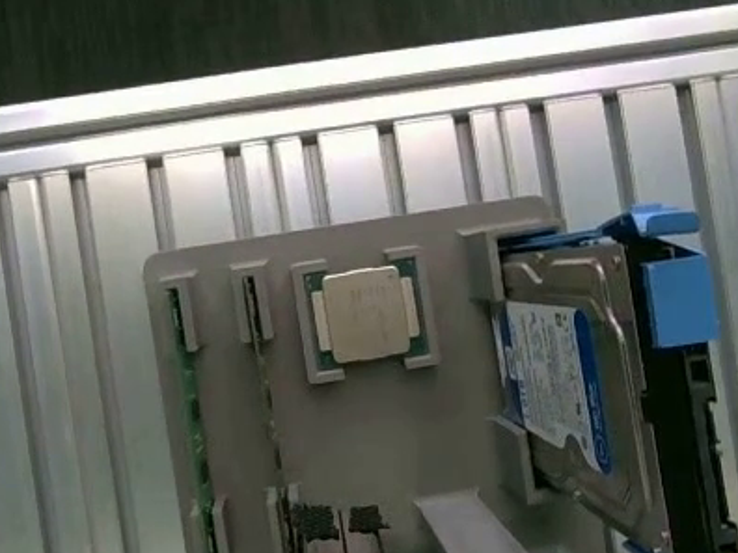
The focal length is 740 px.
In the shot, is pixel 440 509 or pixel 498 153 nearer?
pixel 440 509

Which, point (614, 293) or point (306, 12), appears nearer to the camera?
point (614, 293)

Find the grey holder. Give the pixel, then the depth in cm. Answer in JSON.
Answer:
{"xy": [453, 431], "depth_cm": 37.5}

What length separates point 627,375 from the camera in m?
0.238

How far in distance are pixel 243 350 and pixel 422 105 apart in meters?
0.156

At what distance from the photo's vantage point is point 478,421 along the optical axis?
376mm

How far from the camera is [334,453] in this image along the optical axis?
366 mm

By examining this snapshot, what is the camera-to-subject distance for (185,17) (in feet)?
3.932

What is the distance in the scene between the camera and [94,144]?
0.362 m

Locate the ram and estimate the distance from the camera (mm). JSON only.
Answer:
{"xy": [198, 431], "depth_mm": 346}

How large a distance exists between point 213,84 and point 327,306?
128 mm

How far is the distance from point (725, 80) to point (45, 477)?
41.1 cm

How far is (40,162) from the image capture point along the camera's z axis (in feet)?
1.174

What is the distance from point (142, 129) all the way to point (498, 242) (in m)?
0.186

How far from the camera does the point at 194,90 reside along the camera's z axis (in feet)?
1.207

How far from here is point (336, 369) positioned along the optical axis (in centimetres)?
35.7

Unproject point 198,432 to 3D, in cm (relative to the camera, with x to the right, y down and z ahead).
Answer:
(-8.1, 7.4, 34.6)

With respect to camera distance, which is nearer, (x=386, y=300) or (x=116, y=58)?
(x=386, y=300)

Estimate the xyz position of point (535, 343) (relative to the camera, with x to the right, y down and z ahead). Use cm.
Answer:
(6.9, 2.8, 31.5)
